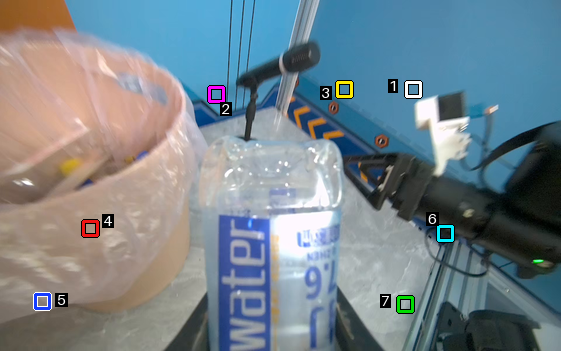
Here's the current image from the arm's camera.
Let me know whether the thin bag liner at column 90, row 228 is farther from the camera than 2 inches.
Yes.
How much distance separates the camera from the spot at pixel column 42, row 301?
4.4 inches.
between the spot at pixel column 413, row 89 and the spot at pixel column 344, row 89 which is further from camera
The spot at pixel column 344, row 89.
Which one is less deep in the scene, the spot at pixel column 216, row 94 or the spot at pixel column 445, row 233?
The spot at pixel column 445, row 233.
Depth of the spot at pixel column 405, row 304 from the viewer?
16.4 inches.
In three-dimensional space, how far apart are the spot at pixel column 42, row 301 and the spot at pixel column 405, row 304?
21.6 inches.
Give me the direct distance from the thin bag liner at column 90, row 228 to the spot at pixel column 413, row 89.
26.7 inches.
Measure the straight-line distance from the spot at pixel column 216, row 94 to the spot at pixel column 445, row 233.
24.7 inches.
